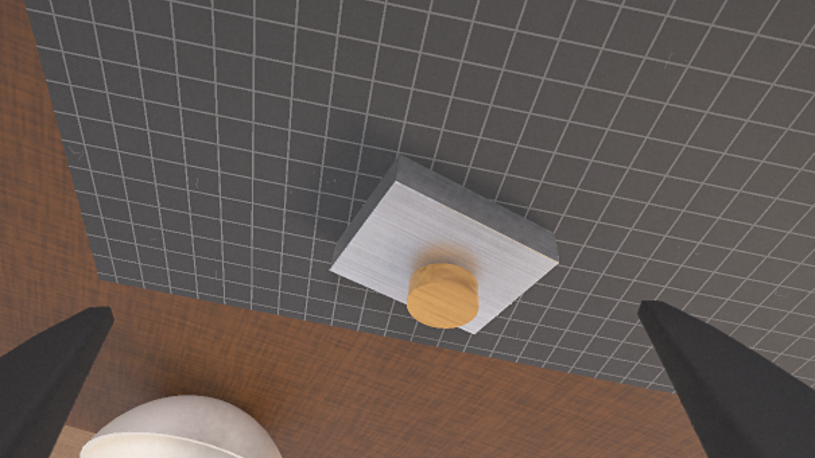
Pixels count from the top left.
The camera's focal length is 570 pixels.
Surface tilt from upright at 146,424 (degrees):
19
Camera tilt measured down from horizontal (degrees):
46
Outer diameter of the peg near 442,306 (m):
0.034
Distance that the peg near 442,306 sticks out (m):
0.012
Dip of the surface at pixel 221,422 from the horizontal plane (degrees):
58
